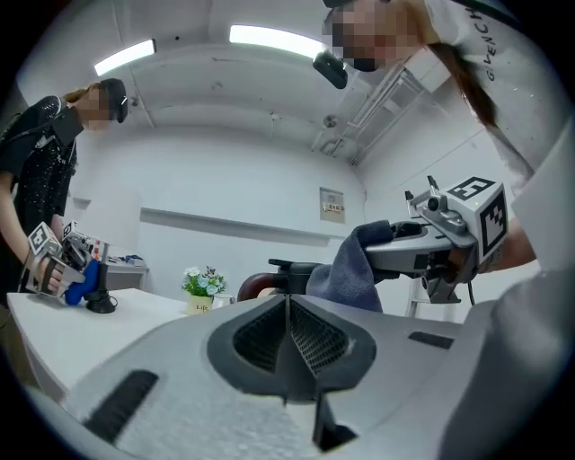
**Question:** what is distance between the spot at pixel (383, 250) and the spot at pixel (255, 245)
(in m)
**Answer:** 1.722

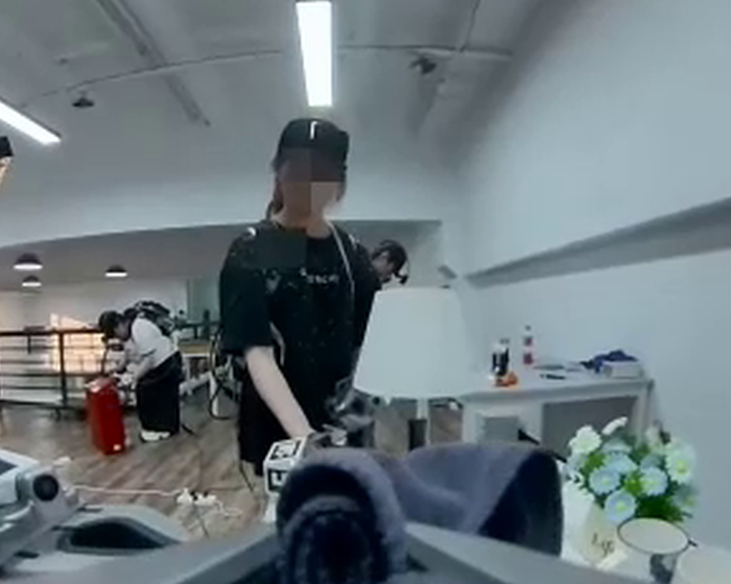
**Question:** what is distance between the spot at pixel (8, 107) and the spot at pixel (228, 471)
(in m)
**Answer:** 3.549

